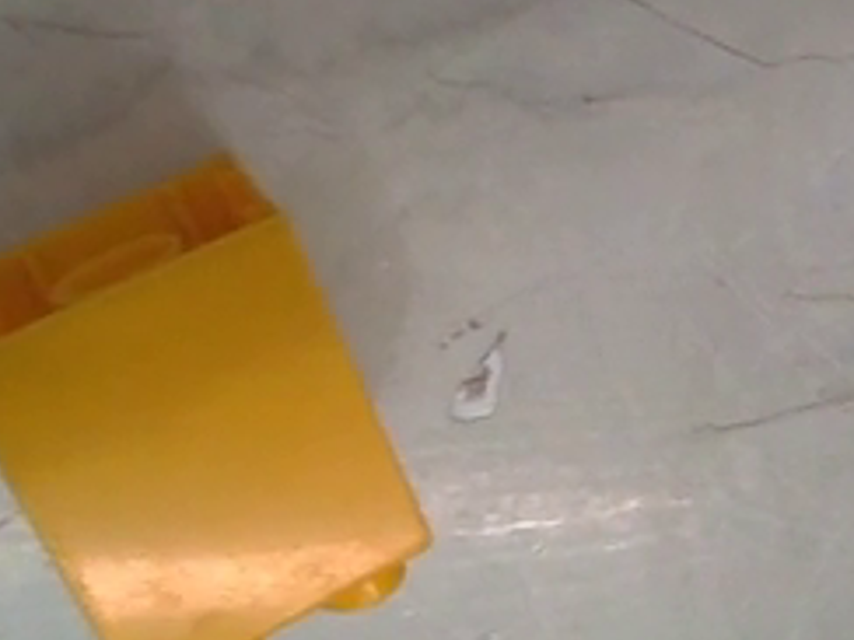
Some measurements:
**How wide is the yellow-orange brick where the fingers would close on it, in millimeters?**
31 millimeters

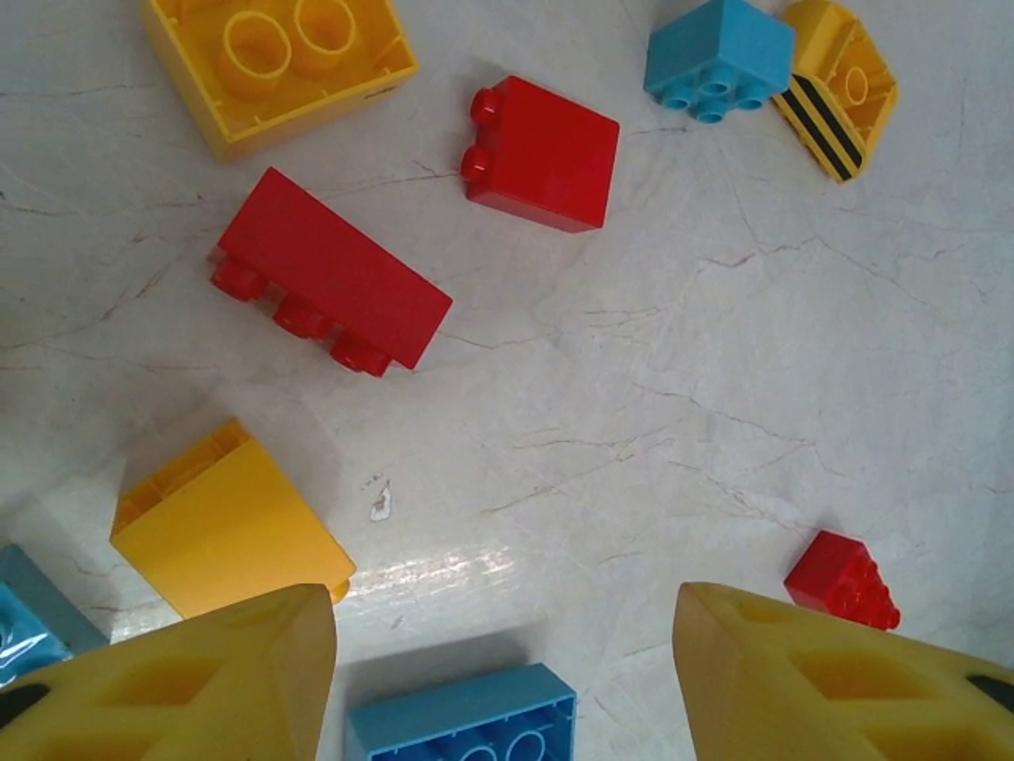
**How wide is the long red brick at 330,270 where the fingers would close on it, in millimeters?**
26 millimeters

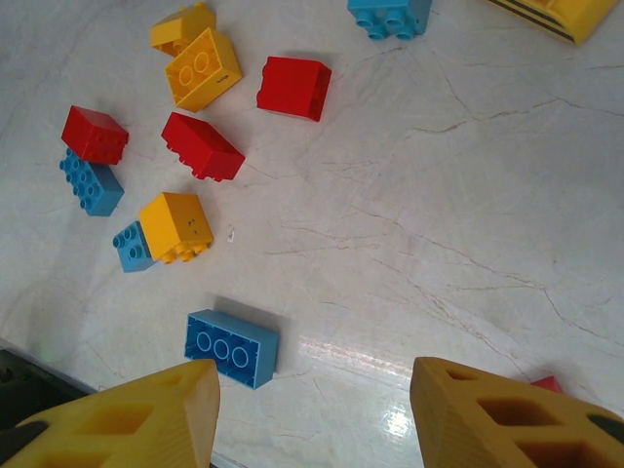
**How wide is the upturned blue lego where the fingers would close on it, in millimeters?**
37 millimeters

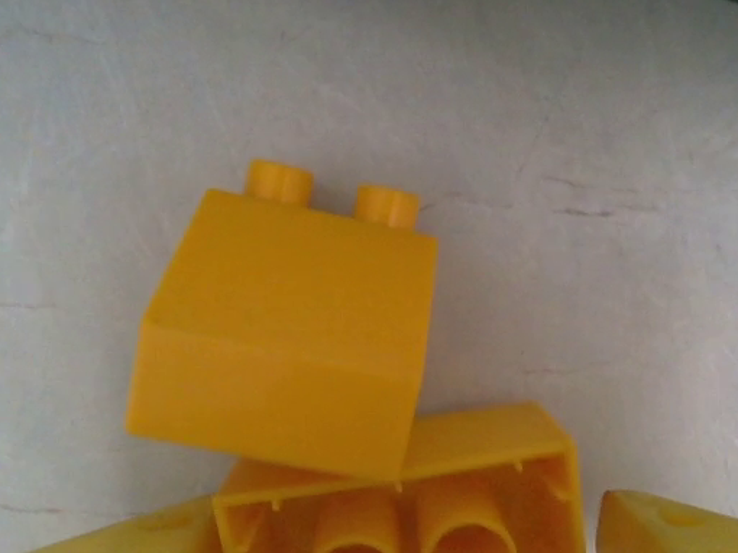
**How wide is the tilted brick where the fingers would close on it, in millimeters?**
31 millimeters

